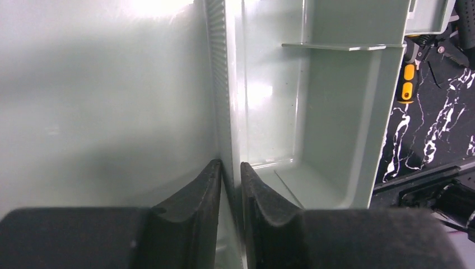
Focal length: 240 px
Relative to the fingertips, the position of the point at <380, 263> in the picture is lower.
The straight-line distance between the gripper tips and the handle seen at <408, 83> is 28.4 cm.
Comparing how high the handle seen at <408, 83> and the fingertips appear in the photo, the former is higher.
